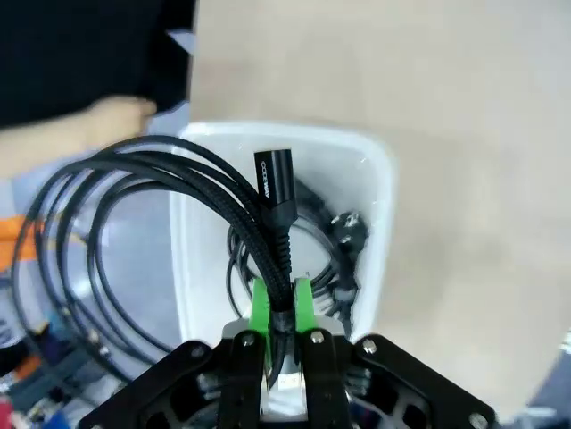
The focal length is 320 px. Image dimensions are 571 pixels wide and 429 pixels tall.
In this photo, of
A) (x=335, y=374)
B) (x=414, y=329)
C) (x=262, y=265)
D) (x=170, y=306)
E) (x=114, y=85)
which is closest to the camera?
(x=335, y=374)

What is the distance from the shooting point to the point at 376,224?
0.259m

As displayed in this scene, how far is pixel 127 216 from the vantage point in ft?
5.780

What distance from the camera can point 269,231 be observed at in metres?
0.135

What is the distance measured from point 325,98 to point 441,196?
0.564 feet

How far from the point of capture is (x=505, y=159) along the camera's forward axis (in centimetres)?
29.9

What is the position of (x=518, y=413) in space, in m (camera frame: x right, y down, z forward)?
(0.401, 0.329, 0.372)

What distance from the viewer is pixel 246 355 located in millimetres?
97

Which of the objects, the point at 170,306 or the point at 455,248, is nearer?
the point at 455,248

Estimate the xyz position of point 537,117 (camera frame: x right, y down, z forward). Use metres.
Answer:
(0.285, -0.115, 0.270)

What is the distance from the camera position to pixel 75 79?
36.4 cm

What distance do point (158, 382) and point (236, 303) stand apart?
376 millimetres

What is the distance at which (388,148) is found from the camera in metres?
0.342

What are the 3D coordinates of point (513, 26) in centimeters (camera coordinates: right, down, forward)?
(25.6, -21.6, 24.7)

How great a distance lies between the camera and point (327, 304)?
1.321 feet

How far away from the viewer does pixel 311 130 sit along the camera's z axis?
9.93 inches

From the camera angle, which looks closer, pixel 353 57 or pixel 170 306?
pixel 353 57

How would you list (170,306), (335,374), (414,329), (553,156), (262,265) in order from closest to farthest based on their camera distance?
1. (335,374)
2. (262,265)
3. (553,156)
4. (414,329)
5. (170,306)

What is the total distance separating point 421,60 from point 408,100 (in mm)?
49

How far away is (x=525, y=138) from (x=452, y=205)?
120 millimetres

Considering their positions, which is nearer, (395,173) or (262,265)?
(262,265)

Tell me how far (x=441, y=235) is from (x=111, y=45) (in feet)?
1.727

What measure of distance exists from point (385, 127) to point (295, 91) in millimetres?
111
